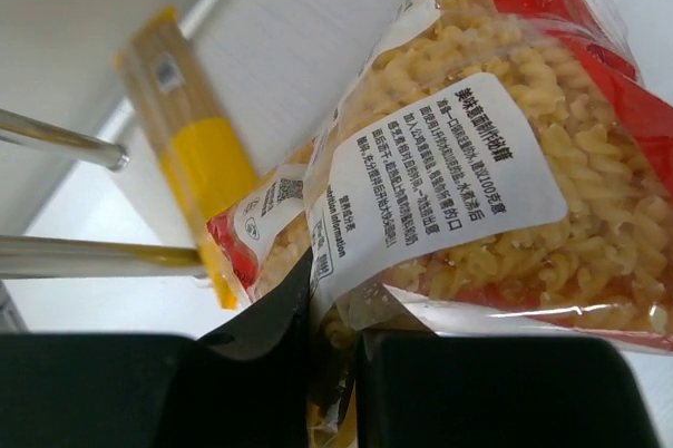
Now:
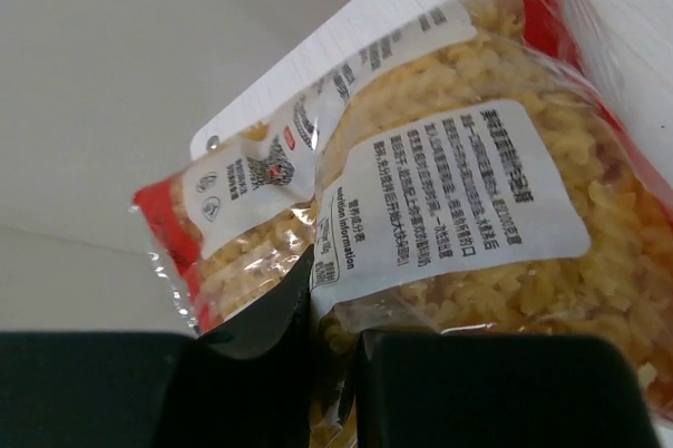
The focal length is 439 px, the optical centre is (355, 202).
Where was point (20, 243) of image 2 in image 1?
out of view
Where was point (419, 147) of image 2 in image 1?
moved
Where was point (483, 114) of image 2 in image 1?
moved
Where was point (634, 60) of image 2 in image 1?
out of view
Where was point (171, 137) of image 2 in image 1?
out of view
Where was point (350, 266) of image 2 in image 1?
moved
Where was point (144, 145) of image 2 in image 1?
out of view
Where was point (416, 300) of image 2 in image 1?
moved
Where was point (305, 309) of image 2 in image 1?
on the gripper
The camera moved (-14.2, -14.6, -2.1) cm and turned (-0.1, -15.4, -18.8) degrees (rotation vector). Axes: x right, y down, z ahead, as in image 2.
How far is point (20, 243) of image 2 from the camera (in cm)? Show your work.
In image 1: out of view, so can't triangulate
Depth ≈ 50.4 cm
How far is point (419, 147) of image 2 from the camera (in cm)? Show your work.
In image 1: it moved, so can't triangulate
Depth ≈ 9.8 cm
